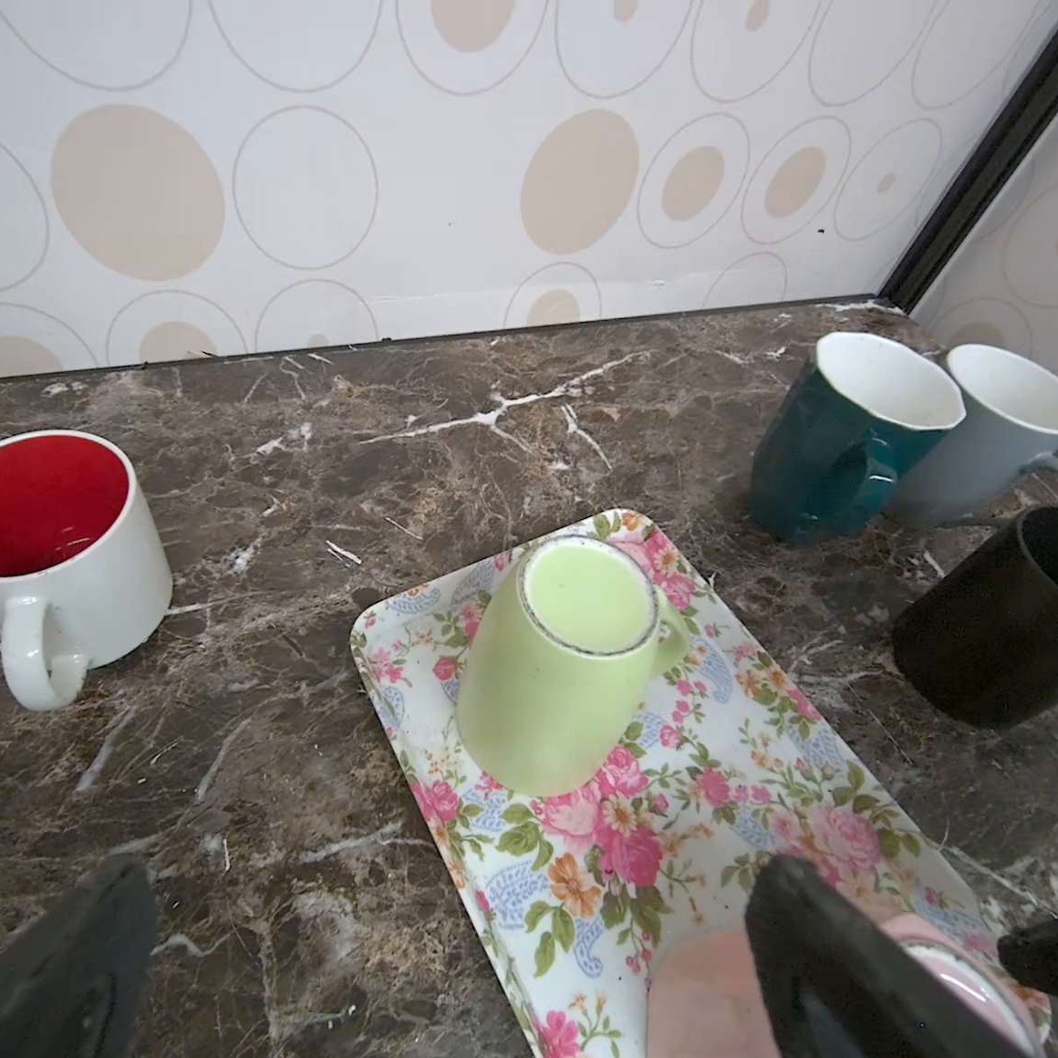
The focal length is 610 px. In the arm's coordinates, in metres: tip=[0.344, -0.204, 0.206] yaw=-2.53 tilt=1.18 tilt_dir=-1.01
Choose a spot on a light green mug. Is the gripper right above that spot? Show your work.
Light green mug: pixel (554, 683)
Where the gripper would land: (385, 1023)
Offset right in the image ≈ 0.055 m
Offset up in the image ≈ 0.094 m
Image right, in the arm's axes = (cos(yaw), sin(yaw)) = (cos(-2.53), sin(-2.53)) = (-0.819, -0.574)
Image up, in the arm's axes = (-sin(yaw), cos(yaw)) = (0.574, -0.819)
Move = offset right * image right + offset up * image up = 0.055 * (-0.819, -0.574) + 0.094 * (0.574, -0.819) = (0.009, -0.109) m
Goal = tip + move = (0.344, -0.204) + (0.009, -0.109) = (0.353, -0.313) m
Length of the move = sqrt(0.009^2 + (-0.109)^2) = 0.109 m
Lined up (within 0.02 m)? 0.109 >= 0.02, so no
